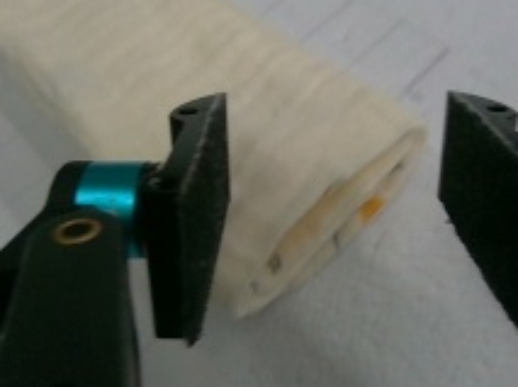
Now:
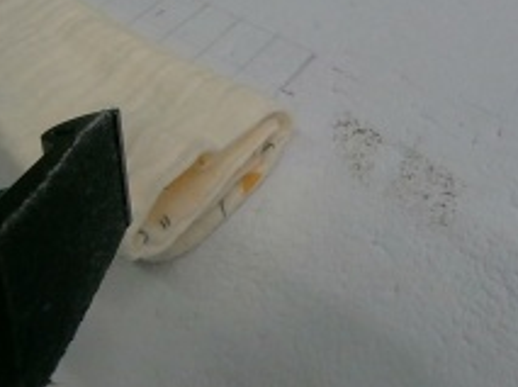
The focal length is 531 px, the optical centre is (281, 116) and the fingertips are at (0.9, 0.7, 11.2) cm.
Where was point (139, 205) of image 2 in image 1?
[254, 252]
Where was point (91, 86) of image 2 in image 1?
[188, 74]
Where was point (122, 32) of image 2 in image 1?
[225, 7]
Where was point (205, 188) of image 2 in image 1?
[323, 221]
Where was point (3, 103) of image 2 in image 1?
[84, 88]
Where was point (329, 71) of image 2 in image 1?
[466, 73]
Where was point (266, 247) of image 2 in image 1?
[386, 295]
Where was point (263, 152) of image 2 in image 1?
[391, 174]
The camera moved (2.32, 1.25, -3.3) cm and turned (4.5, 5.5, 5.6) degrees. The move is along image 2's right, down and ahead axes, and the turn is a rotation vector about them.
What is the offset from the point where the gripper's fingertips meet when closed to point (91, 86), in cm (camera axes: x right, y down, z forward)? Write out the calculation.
Match in image 1: (188, 74)
Lens distortion: small
Without the rotation = (188, 74) rotated by (-4.5, -5.5, -5.6) degrees = (133, 127)
Parallax in x = 133 - 91 = 42 px
Pixels from centre = 133 - 281 = -148 px
Depth = (focal length × move right - pixels from centre × move ahead) / parallax = (531 × 2.32 - (-148) × (-3.3)) / 42 = (1231.92 - 488.4) / 42 = 743.52 / 42 = 17.7 cm
Right of the camera = (x - centre x) × depth / focal length = (91 - 281) × 17.7 / 531 = -6.3 cm
Down from the camera = (y - centre y) × depth / focal length = (86 - 116) × 17.7 / 531 = -1.0 cm
From the fingertips = (right, down, depth) - fingertips = (-6.3, -1.0, 17.7) - (0.9, 0.7, 11.2) = (-7.2, -1.7, 6.5) cm
If I closed now, would that point be between the fingertips? no
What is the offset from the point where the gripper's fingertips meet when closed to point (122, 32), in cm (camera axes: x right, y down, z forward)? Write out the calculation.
Match in image 1: (225, 7)
Lens distortion: small
Without the rotation = (225, 7) rotated by (-4.5, -5.5, -5.6) degrees = (165, 57)
Parallax in x = 165 - 122 = 43 px
Pixels from centre = 165 - 281 = -116 px
Depth = (focal length × move right - pixels from centre × move ahead) / parallax = (531 × 2.32 - (-116) × (-3.3)) / 43 = (1231.92 - 382.8) / 43 = 849.12 / 43 = 19.7 cm
Right of the camera = (x - centre x) × depth / focal length = (122 - 281) × 19.7 / 531 = -5.9 cm
Down from the camera = (y - centre y) × depth / focal length = (32 - 116) × 19.7 / 531 = -3.1 cm
From the fingertips = (right, down, depth) - fingertips = (-5.9, -3.1, 19.7) - (0.9, 0.7, 11.2) = (-6.8, -3.8, 8.5) cm
If I closed now, would that point be between the fingertips? no
